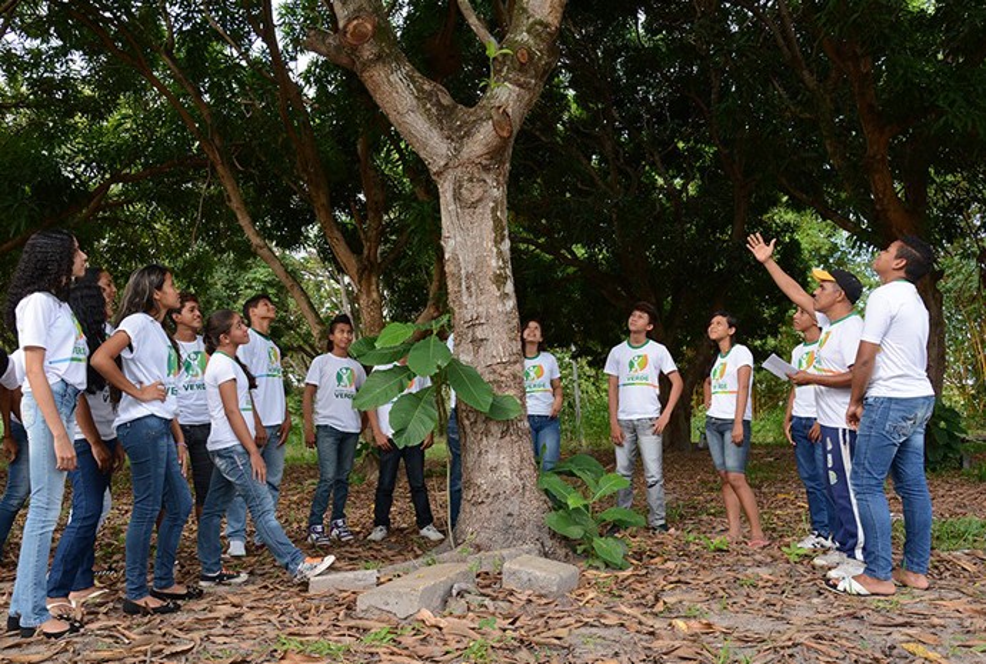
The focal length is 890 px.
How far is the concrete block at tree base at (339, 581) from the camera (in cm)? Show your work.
Endpoints: (308, 584), (378, 579)
True size ≈ 37.1 cm
Size in pixels = √((378 - 308)² + (584 - 579)²) = 70 px
Depth = focal length × true size / size in pixels = 890 × 37.1 / 70 = 471.7 cm
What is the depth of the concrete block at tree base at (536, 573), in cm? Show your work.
Endpoints: (502, 569), (579, 582)
True size ≈ 40.6 cm
Size in pixels = √((579 - 502)² + (582 - 569)²) = 78 px
Depth = focal length × true size / size in pixels = 890 × 40.6 / 78 = 463.3 cm
